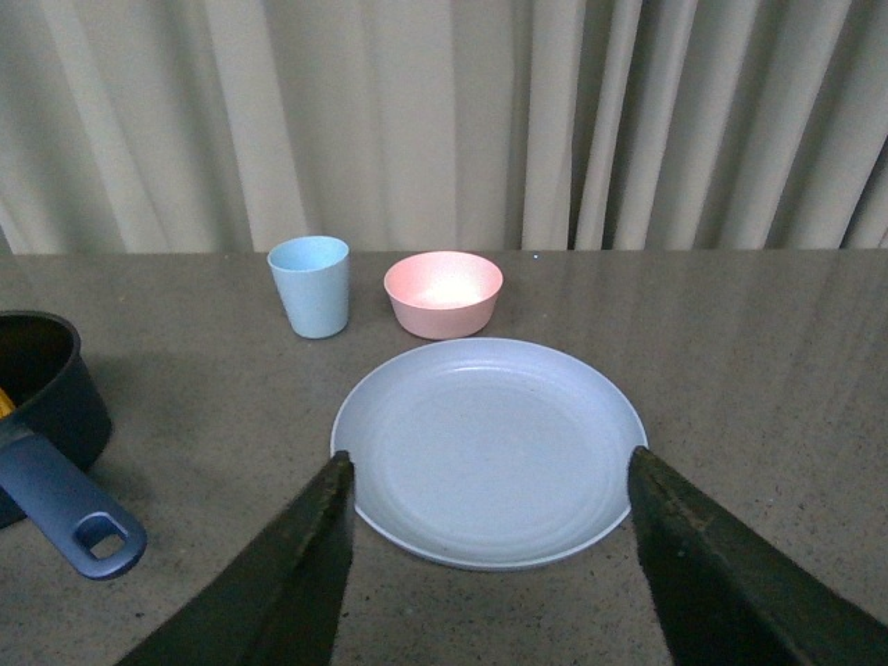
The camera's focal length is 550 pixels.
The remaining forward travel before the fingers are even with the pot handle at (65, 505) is 0.115 meters.
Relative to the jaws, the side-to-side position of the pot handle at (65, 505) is 0.194 meters left.
